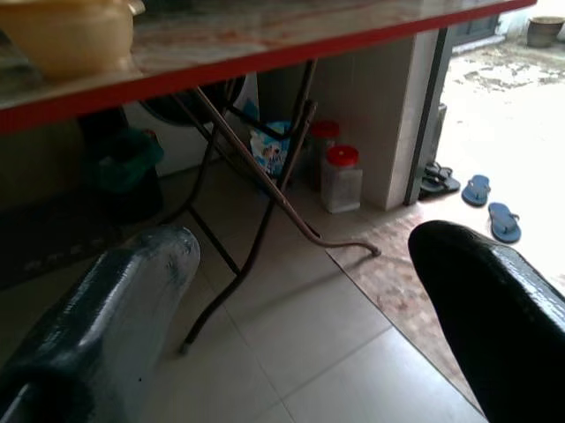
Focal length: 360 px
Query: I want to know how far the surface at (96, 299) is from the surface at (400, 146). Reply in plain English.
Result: The distance of the surface at (96, 299) from the surface at (400, 146) is about 115.1cm.
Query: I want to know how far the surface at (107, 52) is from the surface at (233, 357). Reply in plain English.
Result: The distance of the surface at (107, 52) from the surface at (233, 357) is about 73.9cm.
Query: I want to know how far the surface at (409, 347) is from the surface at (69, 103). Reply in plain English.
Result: The distance of the surface at (409, 347) from the surface at (69, 103) is about 85.9cm.
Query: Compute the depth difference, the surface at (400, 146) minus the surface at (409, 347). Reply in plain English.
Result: The surface at (400, 146) is farther from the camera than the surface at (409, 347) by 25.6cm.
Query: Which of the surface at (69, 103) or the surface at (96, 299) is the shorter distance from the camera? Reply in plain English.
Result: Comparing the surface at (69, 103) and the surface at (96, 299), the smaller distance from the camera belongs to the surface at (96, 299).
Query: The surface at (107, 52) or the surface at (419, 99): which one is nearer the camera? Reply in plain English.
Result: Depth-wise, of the surface at (107, 52) and the surface at (419, 99), the nearer is the surface at (107, 52).
